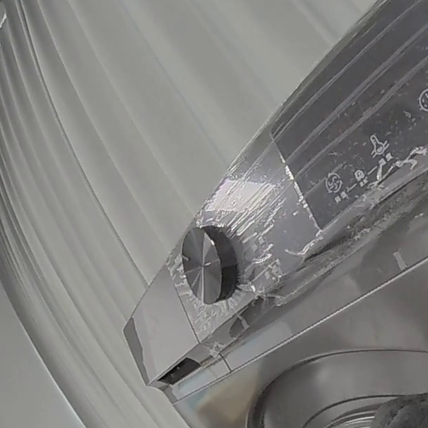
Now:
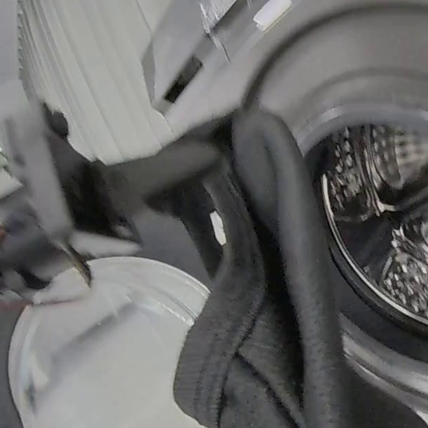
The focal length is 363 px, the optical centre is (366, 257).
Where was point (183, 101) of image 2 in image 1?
[183, 387]
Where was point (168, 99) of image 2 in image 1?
[165, 380]
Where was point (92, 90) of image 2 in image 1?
[72, 293]
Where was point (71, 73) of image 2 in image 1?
[48, 274]
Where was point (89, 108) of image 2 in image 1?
[70, 310]
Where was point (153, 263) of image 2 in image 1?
out of view
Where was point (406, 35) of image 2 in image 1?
out of view
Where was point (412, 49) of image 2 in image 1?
out of view
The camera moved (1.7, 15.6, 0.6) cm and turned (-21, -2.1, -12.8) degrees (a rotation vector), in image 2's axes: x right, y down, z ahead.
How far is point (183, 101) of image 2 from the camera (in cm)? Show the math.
Match in image 1: (183, 387)
Lens distortion: too large to triangulate
Depth by eye ≈ 41.7 cm
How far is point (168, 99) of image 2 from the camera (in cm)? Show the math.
Match in image 1: (165, 380)
Lens distortion: too large to triangulate
Depth by eye ≈ 42.9 cm
